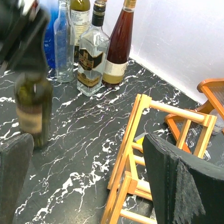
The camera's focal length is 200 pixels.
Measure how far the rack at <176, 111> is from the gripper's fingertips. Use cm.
24.4
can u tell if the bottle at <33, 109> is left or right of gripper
left
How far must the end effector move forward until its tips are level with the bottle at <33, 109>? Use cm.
17.0
